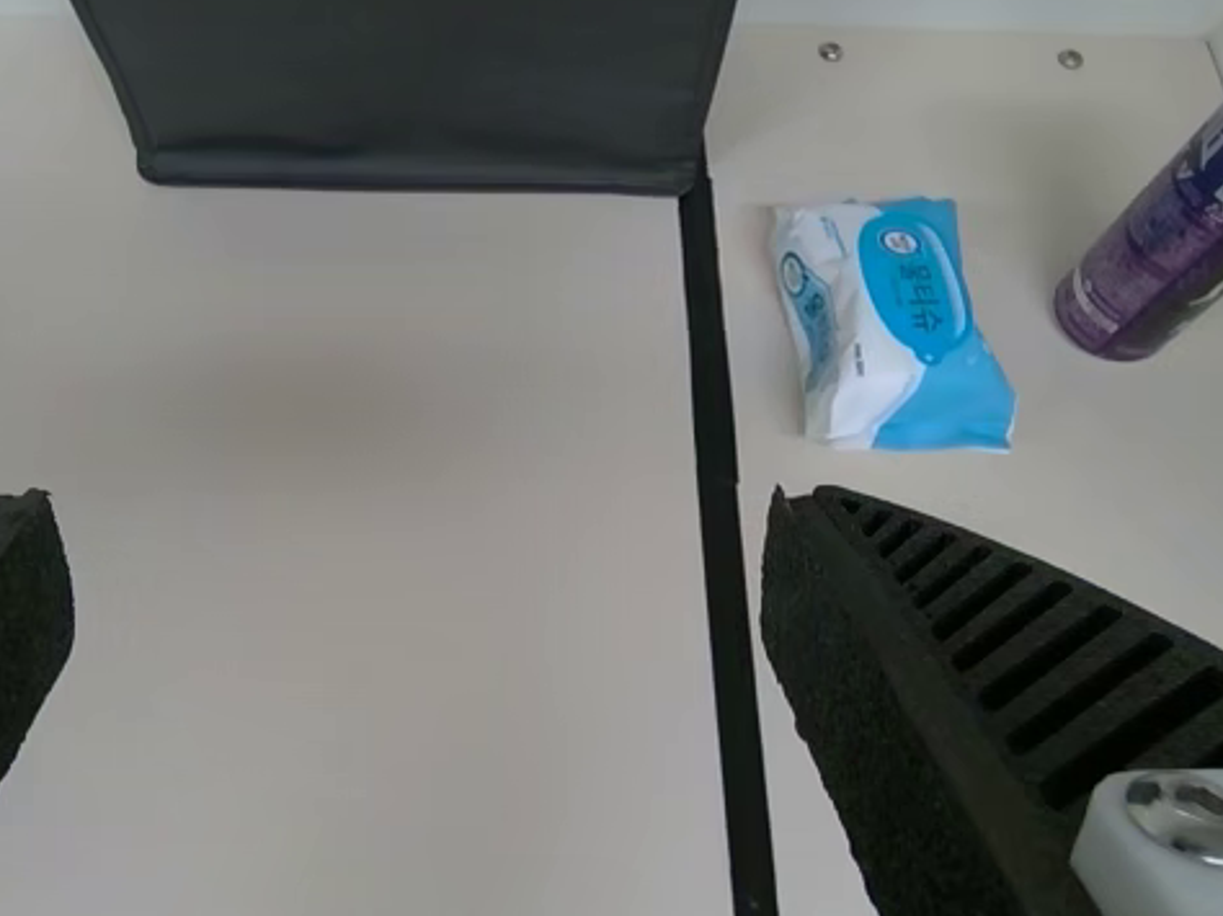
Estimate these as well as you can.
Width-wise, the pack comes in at 3.2 inches.
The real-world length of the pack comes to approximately 4.8 inches.
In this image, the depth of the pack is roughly 17.4 inches.
